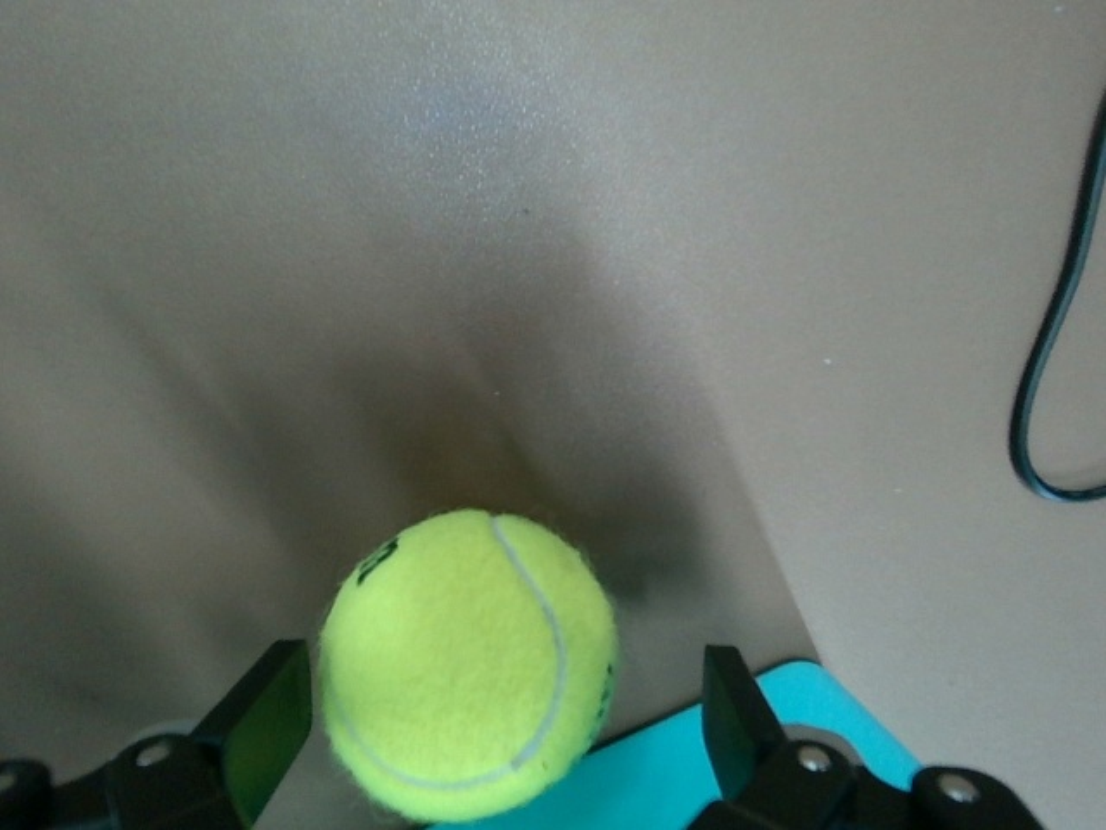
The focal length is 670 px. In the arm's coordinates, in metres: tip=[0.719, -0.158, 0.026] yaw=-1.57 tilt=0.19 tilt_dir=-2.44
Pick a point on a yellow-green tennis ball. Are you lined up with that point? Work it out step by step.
Yellow-green tennis ball: pixel (470, 640)
Going straight down, the gripper lands at: (513, 661)
Offset right in the picture ~ -0.009 m
Offset up in the picture ~ 0.026 m
Picture right, in the arm's axes = (cos(yaw), sin(yaw)) = (cos(-1.57), sin(-1.57)) = (0.001, -1.000)
Picture up, in the arm's axes = (-sin(yaw), cos(yaw)) = (1.000, 0.001)
Move = offset right * picture right + offset up * picture up = -0.009 * (0.001, -1.000) + 0.026 * (1.000, 0.001) = (0.026, 0.009) m
New position = tip + move = (0.719, -0.158) + (0.026, 0.009) = (0.745, -0.149) m
Length of the move = sqrt(0.026**2 + 0.009**2) = 0.028 m
Lined up (within 0.02 m)? 0.028 >= 0.02, so no
